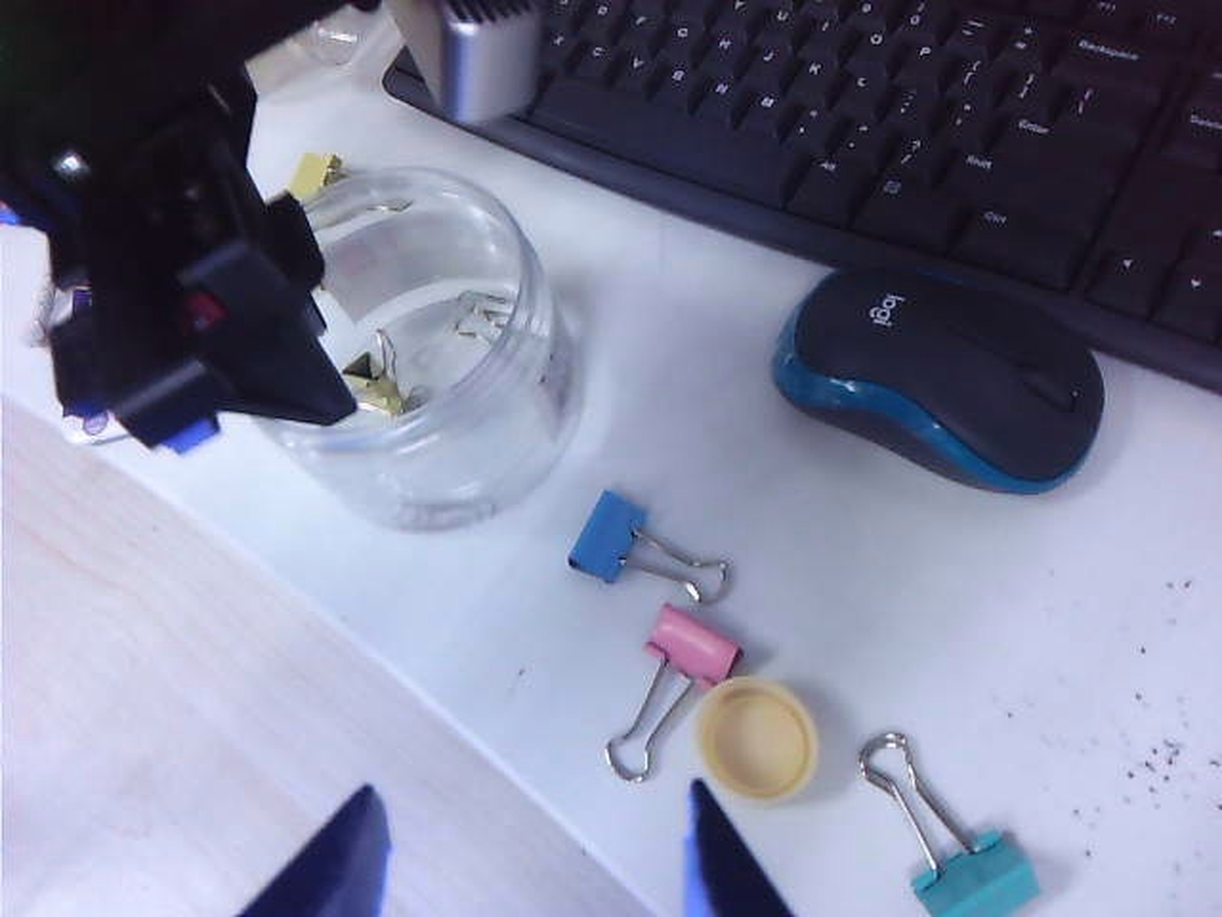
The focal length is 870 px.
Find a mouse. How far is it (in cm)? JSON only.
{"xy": [940, 375], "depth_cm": 24.9}
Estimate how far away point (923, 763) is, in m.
0.235
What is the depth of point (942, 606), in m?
0.253
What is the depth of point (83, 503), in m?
0.397
